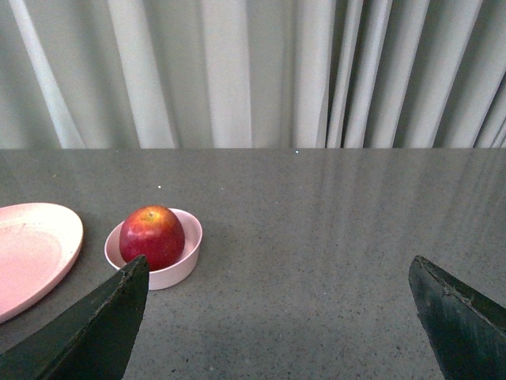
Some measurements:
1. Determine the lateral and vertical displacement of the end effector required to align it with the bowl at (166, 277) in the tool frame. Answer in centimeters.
Left by 11.0 centimeters, then down by 19.9 centimeters
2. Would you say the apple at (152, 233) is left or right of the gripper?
Left
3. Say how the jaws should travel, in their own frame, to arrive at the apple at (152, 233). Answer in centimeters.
Left by 12.6 centimeters, then down by 15.2 centimeters, then forward by 21.6 centimeters
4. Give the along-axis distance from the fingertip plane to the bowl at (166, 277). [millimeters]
193 millimeters
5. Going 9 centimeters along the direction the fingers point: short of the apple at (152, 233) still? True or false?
True
